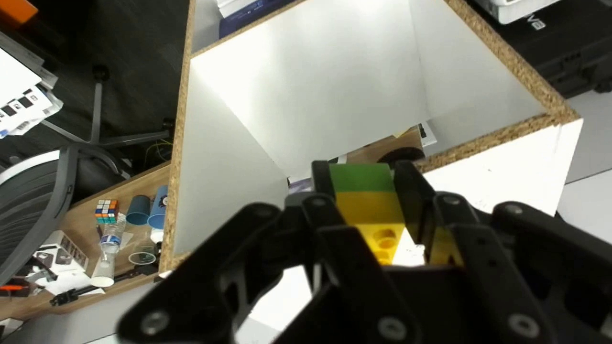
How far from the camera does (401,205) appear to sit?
0.515 feet

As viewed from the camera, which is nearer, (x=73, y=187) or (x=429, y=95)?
(x=429, y=95)

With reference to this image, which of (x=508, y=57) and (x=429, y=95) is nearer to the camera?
(x=508, y=57)

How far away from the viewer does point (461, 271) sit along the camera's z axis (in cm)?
8.7

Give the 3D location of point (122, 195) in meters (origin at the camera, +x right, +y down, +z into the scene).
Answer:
(-0.563, 0.068, 1.080)

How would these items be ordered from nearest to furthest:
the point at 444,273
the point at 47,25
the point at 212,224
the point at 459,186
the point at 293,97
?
the point at 444,273
the point at 459,186
the point at 212,224
the point at 293,97
the point at 47,25

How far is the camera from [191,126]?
14.61 inches

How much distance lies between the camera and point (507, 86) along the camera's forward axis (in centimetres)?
26.7

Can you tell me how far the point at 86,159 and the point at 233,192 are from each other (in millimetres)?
1007

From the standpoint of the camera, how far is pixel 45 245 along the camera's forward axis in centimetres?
106.6

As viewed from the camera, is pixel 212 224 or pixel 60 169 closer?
pixel 212 224

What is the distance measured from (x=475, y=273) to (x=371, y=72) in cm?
44.9

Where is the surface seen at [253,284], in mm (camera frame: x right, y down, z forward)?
(-17, 36, 113)

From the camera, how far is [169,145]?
154.5cm

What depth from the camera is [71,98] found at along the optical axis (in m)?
1.366

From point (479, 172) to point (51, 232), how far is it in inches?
46.88

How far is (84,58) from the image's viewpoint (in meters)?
1.269

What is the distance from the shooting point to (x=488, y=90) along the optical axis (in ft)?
0.990

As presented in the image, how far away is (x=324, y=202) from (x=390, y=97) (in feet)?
1.442

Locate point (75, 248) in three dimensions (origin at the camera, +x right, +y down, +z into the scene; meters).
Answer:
(-0.746, 0.244, 1.139)

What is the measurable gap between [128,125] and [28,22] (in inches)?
24.88

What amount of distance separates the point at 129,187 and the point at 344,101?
0.817 m

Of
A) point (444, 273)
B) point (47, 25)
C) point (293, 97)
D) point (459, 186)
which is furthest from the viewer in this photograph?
point (47, 25)
